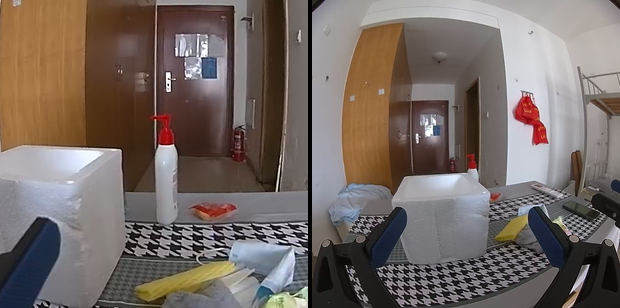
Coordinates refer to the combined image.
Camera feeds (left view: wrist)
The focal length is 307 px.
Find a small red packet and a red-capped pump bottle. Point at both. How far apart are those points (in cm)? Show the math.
Small red packet: pixel (212, 210), depth ≈ 55.8 cm
Red-capped pump bottle: pixel (167, 177), depth ≈ 53.0 cm
Difference across the image ≈ 10.6 cm
Depth difference = 55.8 - 53.0 = 2.8 cm
Distance = √(difference across the image² + depth difference²) = √(10.6² + 2.8²) = 11.0 cm
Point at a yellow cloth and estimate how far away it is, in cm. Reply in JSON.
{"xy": [185, 280], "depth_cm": 33.2}
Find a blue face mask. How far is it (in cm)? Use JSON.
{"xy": [265, 260], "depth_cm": 37.1}
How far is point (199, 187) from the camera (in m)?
2.925
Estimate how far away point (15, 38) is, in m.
1.498
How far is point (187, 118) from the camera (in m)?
4.054
